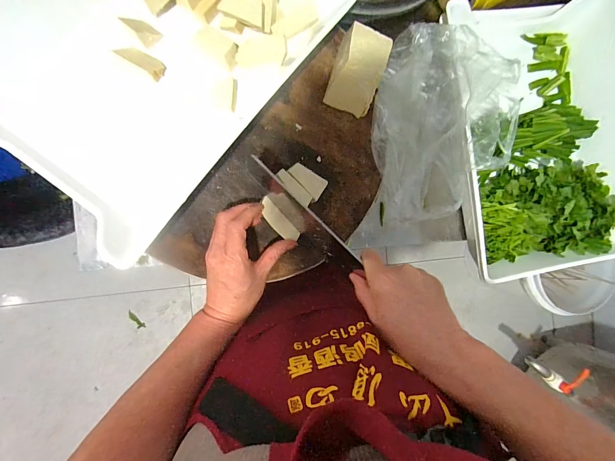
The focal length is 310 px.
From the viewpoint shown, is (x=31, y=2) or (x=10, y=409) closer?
(x=31, y=2)

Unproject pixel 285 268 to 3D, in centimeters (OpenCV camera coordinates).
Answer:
(-3.0, 5.0, 41.4)

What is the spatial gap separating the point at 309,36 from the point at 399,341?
14.94 inches

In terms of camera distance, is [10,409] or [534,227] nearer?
[534,227]

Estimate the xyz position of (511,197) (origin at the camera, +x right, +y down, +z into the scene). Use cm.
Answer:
(30.8, -4.9, 47.3)

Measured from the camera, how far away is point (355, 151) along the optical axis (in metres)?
0.424

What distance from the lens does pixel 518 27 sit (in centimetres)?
49.9

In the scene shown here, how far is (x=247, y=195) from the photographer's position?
40.7cm

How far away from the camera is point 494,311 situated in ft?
5.013

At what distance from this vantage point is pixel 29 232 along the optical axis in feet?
2.250

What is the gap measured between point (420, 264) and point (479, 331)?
387 mm

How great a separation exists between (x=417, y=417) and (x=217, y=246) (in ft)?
0.807

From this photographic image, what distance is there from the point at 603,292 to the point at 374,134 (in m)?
1.158

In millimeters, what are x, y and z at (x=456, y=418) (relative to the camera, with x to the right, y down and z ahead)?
(127, 160, 267)

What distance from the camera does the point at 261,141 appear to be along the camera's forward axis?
404mm

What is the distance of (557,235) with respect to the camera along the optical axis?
1.554 ft

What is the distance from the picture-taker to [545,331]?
57.78 inches

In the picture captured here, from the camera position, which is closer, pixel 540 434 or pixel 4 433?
pixel 540 434

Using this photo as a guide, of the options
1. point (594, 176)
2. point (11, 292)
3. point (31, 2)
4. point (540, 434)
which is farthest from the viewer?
point (11, 292)

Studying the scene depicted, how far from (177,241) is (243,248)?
0.337 feet

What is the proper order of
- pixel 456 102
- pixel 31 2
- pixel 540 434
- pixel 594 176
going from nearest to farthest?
1. pixel 540 434
2. pixel 31 2
3. pixel 456 102
4. pixel 594 176

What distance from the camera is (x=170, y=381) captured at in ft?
1.026

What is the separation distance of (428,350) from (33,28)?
0.504m
